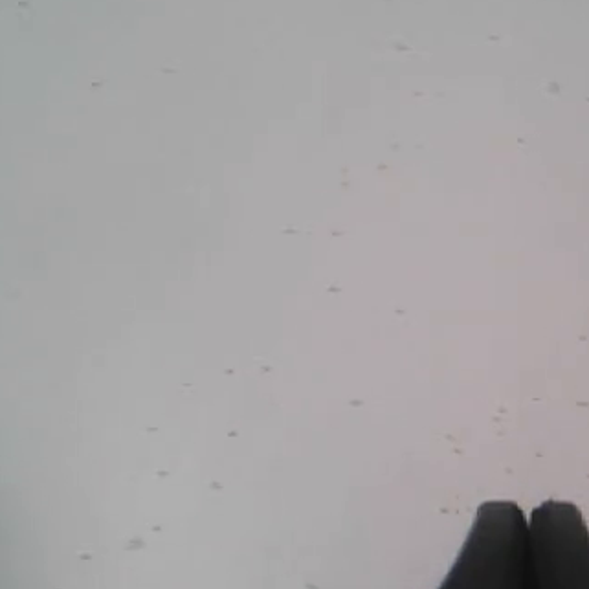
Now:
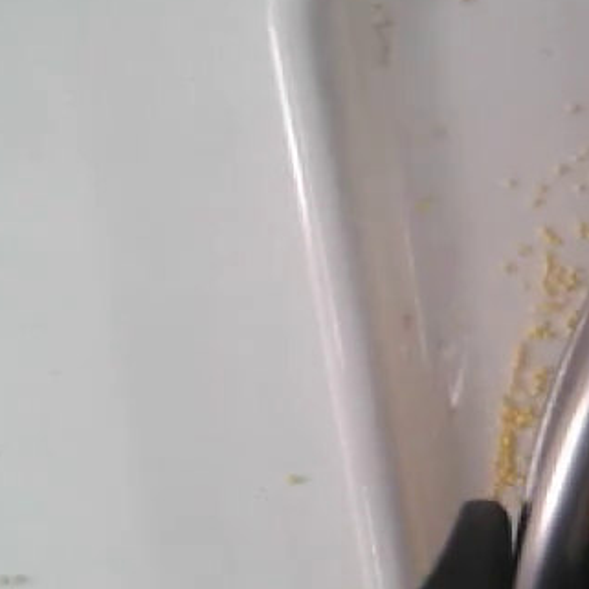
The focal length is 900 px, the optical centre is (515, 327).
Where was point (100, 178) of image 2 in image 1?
out of view
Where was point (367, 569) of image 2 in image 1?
out of view
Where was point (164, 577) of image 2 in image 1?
out of view
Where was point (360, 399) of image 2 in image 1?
out of view
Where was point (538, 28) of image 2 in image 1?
out of view
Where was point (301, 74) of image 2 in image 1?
out of view
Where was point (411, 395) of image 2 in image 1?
out of view
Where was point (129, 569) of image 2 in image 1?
out of view
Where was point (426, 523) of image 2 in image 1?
out of view
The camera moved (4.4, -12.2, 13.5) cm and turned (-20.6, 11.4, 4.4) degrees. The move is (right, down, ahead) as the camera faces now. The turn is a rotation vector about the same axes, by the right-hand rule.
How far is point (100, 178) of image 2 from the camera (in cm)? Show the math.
In image 1: out of view, so can't triangulate
Depth ≈ 15.2 cm
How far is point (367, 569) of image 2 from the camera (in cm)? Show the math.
In image 1: out of view, so can't triangulate
Depth ≈ 16.9 cm
